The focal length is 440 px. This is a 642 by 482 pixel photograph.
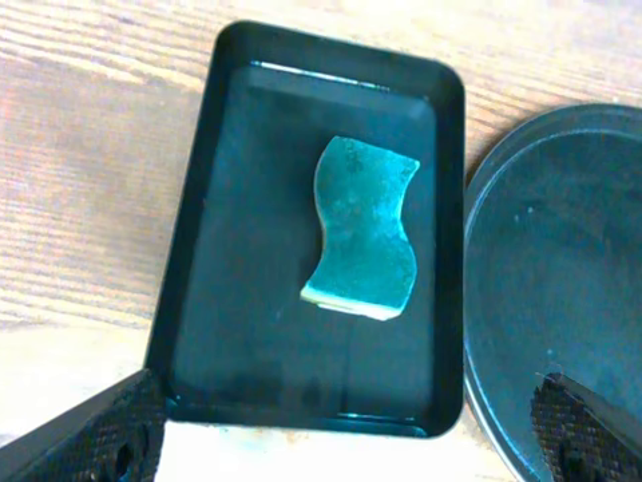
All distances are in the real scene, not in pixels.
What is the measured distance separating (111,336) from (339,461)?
0.534 ft

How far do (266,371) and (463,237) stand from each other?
6.28 inches

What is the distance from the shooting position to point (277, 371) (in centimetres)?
28.5

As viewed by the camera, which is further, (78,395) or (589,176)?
(589,176)

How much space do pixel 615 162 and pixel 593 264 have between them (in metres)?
0.105

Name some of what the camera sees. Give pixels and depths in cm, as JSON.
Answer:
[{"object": "rectangular tray", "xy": [187, 241], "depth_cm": 28.9}]

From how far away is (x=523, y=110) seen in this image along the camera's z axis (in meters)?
0.380

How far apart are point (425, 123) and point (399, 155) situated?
6.1 cm

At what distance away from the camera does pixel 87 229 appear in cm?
29.5

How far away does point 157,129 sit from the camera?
0.322 metres

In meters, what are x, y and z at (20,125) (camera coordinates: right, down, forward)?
(-0.204, -0.079, 0.308)

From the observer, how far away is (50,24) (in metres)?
0.333

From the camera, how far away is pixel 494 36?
1.307 ft

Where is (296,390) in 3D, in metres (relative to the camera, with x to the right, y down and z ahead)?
(-0.016, 0.097, 0.283)

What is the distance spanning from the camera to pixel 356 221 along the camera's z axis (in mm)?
299

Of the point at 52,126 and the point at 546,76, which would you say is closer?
the point at 52,126

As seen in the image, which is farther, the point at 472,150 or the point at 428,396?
the point at 472,150

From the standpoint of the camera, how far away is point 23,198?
294 millimetres
